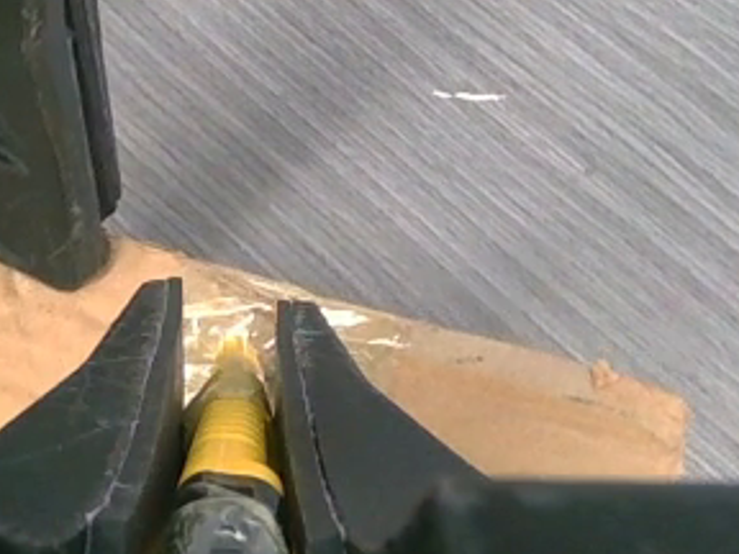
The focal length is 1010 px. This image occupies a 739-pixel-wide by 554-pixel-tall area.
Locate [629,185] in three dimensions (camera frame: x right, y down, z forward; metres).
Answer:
(0.083, -0.030, 0.336)

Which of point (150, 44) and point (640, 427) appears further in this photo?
point (150, 44)

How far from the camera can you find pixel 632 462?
0.20 m

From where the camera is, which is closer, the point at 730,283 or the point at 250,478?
the point at 250,478

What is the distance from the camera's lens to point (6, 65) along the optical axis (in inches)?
6.28

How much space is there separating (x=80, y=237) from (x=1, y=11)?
57mm

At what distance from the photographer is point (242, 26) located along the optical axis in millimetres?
347

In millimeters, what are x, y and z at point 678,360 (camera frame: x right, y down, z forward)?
(93, 25, 320)

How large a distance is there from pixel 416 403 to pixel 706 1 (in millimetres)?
226

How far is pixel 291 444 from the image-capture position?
0.302 feet

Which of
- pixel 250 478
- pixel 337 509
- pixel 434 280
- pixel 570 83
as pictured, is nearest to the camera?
pixel 337 509

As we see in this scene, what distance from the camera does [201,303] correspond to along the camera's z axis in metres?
0.20

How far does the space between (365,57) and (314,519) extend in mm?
288

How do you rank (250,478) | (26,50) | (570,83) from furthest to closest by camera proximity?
(570,83) > (26,50) > (250,478)

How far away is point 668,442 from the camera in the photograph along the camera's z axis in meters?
0.20

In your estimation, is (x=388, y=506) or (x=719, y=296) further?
(x=719, y=296)

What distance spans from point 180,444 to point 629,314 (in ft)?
0.76

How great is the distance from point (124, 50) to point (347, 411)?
0.27 metres

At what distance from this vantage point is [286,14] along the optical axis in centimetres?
34.9

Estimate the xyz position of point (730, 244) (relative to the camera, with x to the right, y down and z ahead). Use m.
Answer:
(0.113, -0.011, 0.332)

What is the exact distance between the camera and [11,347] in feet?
0.67

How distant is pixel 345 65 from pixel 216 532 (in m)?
0.28

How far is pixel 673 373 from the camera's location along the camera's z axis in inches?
12.54
